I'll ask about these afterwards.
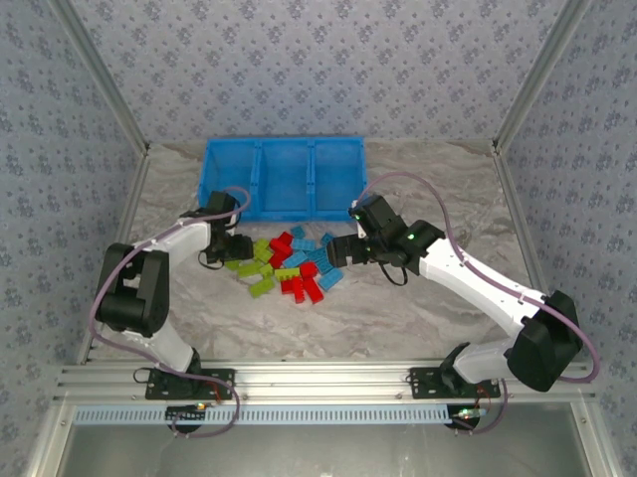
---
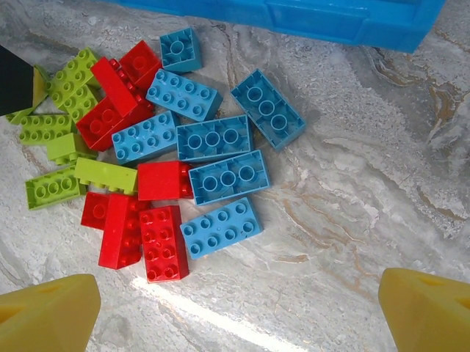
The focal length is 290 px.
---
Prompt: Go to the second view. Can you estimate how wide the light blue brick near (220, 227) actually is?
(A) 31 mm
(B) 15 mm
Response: A

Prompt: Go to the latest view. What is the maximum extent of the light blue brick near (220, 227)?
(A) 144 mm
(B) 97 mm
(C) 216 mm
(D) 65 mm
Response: D

